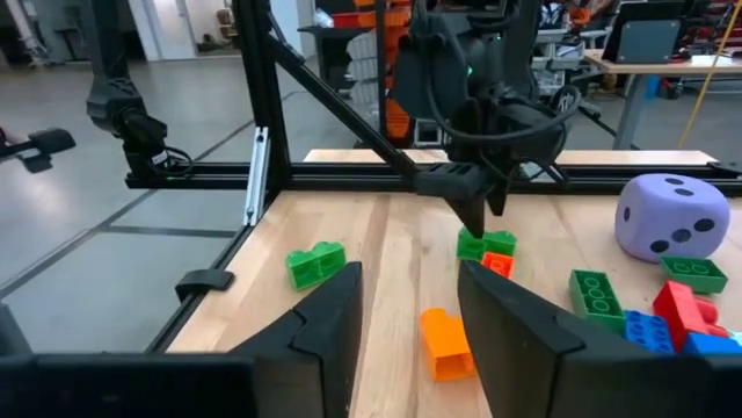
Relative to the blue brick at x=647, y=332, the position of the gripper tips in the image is higher.
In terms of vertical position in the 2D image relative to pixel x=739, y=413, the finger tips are further up.
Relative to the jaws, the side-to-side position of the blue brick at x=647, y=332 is 0.22 metres right.
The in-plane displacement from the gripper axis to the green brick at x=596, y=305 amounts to 0.19 metres right and 0.15 metres down.
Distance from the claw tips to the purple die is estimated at 0.41 metres.
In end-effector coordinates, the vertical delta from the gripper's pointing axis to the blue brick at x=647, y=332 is 0.15 metres down.
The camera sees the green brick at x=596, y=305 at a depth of 0.34 metres.
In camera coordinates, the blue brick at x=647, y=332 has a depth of 0.31 metres.
